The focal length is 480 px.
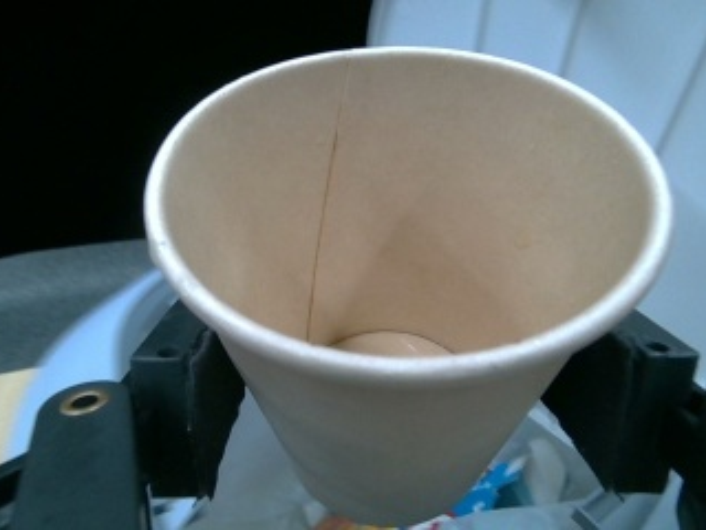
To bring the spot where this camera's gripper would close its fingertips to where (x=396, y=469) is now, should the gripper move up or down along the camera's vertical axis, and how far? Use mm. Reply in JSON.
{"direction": "down", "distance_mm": 20}

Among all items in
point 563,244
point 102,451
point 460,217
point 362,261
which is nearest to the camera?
point 102,451

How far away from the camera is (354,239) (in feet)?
0.404

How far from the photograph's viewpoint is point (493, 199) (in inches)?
3.81

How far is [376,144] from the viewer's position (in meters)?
0.099

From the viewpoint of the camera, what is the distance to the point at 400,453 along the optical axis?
0.206 ft

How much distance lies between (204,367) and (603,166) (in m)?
0.067

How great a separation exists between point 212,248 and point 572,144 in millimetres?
61

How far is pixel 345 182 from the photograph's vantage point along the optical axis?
107 millimetres

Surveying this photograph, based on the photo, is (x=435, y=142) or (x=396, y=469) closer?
(x=396, y=469)

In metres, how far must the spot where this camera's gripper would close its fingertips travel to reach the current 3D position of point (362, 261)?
0.020

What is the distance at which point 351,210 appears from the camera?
0.115m

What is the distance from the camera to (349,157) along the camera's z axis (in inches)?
3.98

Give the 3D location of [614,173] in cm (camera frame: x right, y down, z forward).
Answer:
(3.8, -1.3, 7.0)

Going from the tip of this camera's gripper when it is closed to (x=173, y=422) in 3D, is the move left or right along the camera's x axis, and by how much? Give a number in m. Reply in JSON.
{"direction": "left", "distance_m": 0.033}

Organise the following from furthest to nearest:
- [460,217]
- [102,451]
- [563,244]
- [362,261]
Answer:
1. [362,261]
2. [460,217]
3. [563,244]
4. [102,451]

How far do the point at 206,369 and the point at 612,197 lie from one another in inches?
2.56

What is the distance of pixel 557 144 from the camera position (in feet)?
0.266

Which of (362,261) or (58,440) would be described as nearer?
(58,440)

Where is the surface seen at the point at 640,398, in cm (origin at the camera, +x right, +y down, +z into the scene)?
(4.1, 1.9, 6.9)

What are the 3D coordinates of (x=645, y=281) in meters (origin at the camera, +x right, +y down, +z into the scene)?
(0.032, 0.002, 0.052)

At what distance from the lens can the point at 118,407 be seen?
62 mm

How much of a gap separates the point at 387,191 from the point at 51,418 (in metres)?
0.078

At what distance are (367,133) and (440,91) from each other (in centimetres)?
1.6

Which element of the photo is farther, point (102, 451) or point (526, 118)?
point (526, 118)

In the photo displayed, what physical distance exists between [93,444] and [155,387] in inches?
0.48

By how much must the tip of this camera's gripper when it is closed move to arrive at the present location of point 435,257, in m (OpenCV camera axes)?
(0.014, -0.011, 0.009)
